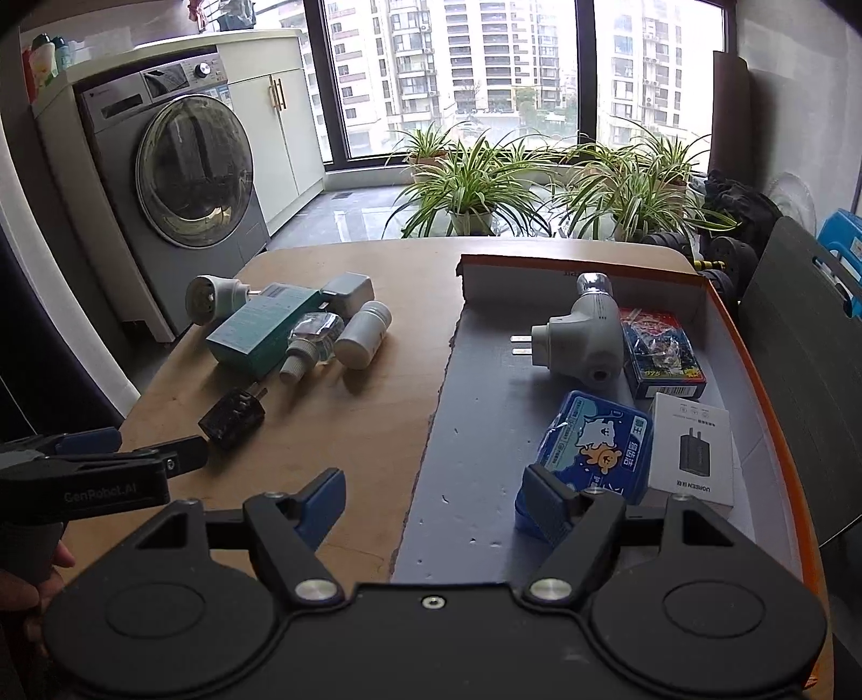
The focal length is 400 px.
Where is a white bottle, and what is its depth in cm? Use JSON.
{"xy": [357, 346], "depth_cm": 29.4}
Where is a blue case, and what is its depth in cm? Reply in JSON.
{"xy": [597, 441], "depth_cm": 20.2}
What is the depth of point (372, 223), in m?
1.457
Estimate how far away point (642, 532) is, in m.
0.077
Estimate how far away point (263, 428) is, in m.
0.281
